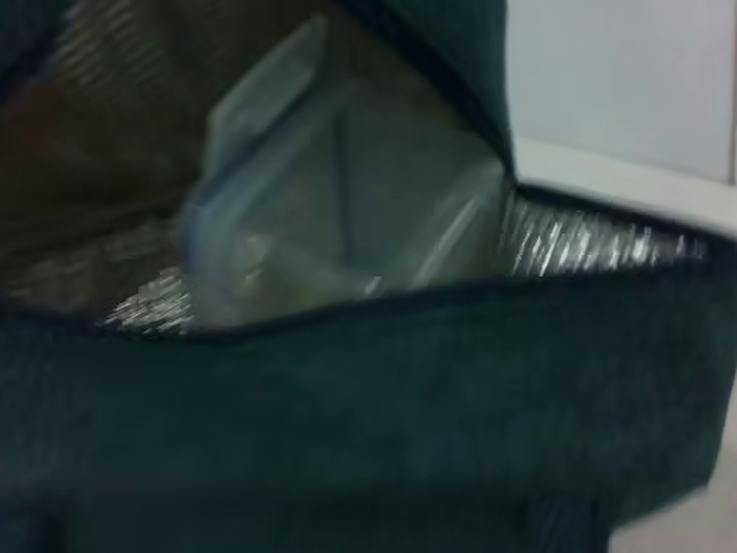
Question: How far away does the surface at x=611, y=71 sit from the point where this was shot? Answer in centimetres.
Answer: Roughly 44.2 centimetres from the viewpoint.

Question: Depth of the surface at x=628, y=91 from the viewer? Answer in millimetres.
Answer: Roughly 440 millimetres.

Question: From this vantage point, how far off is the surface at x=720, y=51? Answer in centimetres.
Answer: Around 39.0 centimetres.

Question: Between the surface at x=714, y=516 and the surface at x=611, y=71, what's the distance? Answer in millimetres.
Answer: 247 millimetres or so.

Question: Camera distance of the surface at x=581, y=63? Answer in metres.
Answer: Roughly 0.455 metres.

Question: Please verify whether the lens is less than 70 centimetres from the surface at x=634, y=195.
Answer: yes

